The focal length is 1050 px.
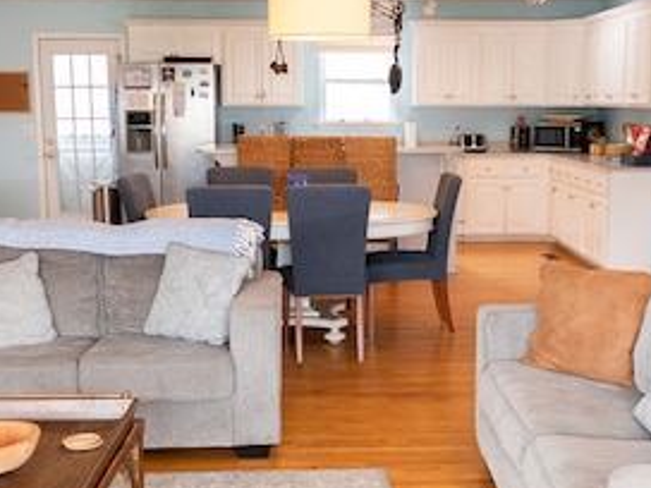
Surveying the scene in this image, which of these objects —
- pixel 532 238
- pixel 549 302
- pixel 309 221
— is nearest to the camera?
pixel 549 302

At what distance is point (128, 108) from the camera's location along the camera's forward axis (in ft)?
31.5

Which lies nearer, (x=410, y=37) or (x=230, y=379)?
(x=230, y=379)

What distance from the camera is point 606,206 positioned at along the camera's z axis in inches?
315

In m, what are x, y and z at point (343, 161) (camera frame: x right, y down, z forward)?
(0.15, -0.68, 8.83)

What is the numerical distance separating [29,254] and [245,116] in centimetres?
615

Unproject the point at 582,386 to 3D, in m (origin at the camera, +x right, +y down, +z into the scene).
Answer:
(0.85, 0.47, 3.41)

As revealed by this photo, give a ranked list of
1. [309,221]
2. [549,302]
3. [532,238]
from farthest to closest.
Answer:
1. [532,238]
2. [309,221]
3. [549,302]

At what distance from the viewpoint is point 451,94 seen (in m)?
10.1

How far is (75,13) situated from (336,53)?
2.48 meters

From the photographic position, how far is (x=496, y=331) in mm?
3803

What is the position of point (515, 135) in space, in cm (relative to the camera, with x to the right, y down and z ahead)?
(188, -107, 1035)

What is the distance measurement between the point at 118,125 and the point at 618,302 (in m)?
6.86

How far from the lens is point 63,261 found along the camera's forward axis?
4426 mm

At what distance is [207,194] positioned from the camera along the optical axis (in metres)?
5.49

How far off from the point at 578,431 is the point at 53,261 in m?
2.41

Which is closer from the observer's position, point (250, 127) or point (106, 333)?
point (106, 333)

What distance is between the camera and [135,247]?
4465 mm

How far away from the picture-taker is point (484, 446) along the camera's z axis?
3685 millimetres

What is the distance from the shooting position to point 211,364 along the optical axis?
3.94 m

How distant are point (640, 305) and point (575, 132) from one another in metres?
6.87

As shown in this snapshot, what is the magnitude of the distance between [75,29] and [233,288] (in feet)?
21.7

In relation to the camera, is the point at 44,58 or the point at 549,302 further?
the point at 44,58
